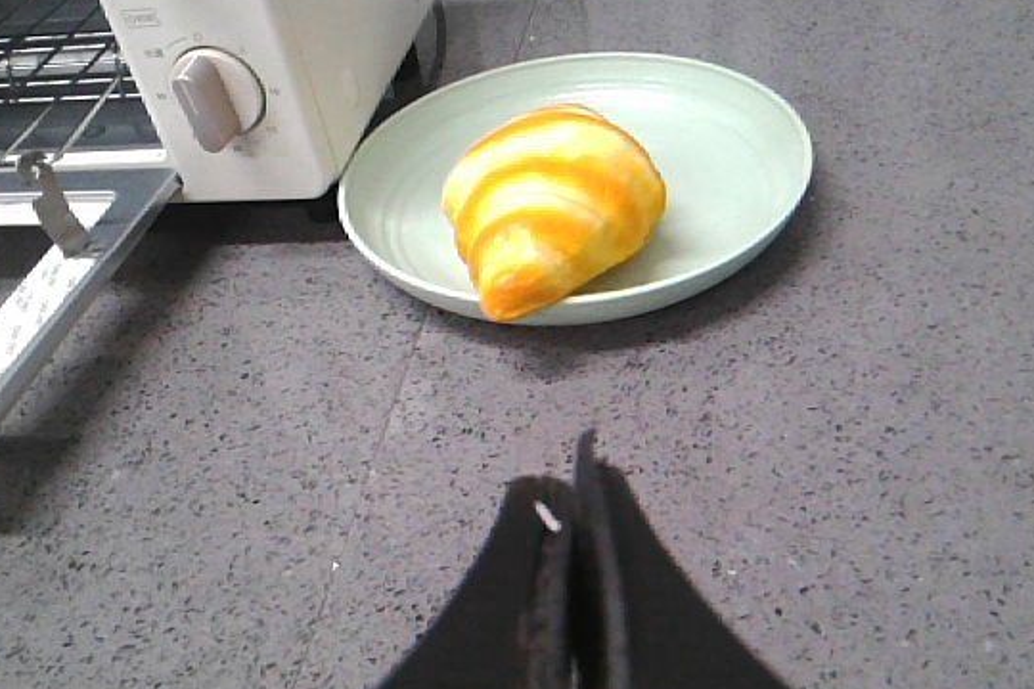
**Question:** How wide is the bread at (554, 196) where the fingers would close on it?
**Answer:** Around 7.6 cm

**Question:** The bread at (554, 196) and the plate at (724, 138): which is further from the camera?
**Answer:** The plate

